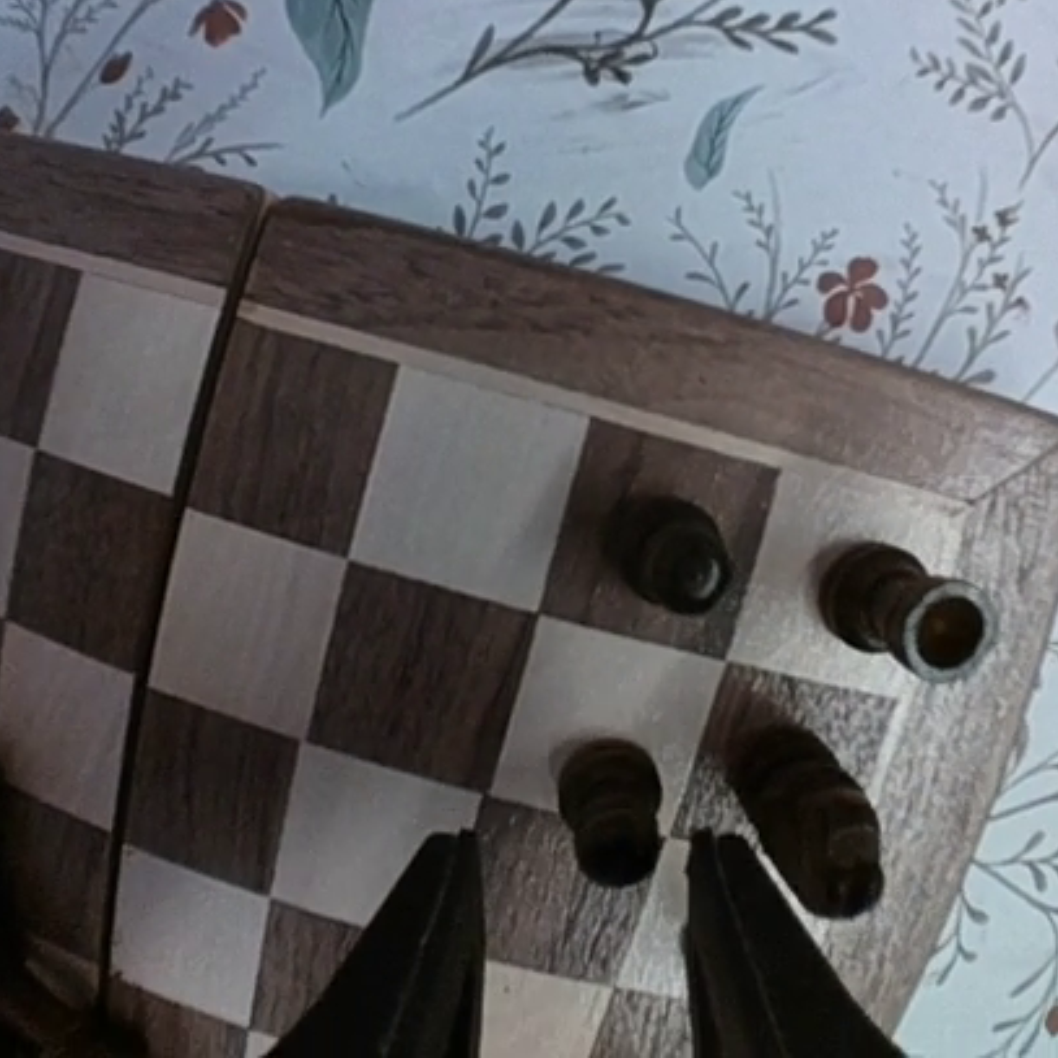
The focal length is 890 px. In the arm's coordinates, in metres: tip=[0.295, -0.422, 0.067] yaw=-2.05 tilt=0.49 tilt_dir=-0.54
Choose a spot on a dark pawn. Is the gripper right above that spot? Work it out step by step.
Dark pawn: pixel (609, 778)
Spot straight below the gripper: (581, 809)
Error right in the image ≈ 0.004 m
Error up in the image ≈ 0.001 m
Image right, in the arm's axes = (cos(yaw), sin(yaw)) = (cos(-2.05), sin(-2.05)) = (-0.461, -0.887)
Image up, in the arm's axes = (-sin(yaw), cos(yaw)) = (0.887, -0.461)
Move = error right × image right + error up × image up = 0.004 × (-0.461, -0.887) + 0.001 × (0.887, -0.461) = (-0.001, -0.004) m
Target = tip + move = (0.295, -0.422) + (-0.001, -0.004) = (0.294, -0.426) m
Length of the move = √((-0.001)² + (-0.004)²) = 0.004 m
Lined up (within 0.02 m)? 0.004 < 0.02, so yes
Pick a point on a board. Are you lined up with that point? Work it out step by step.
Board: pixel (253, 484)
Spot straight below the gripper: (581, 809)
Error right in the image ≈ -0.050 m
Error up in the image ≈ 0.045 m
Image right, in the arm's axes = (cos(yaw), sin(yaw)) = (cos(-2.05), sin(-2.05)) = (-0.461, -0.887)
Image up, in the arm's axes = (-sin(yaw), cos(yaw)) = (0.887, -0.461)
Move = error right × image right + error up × image up = -0.050 × (-0.461, -0.887) + 0.045 × (0.887, -0.461) = (0.063, 0.024) m
Target = tip + move = (0.295, -0.422) + (0.063, 0.024) = (0.358, -0.398) m
Length of the move = √(0.063² + 0.024²) = 0.067 m
Lined up (within 0.02 m)? 0.067 ≥ 0.02, so no
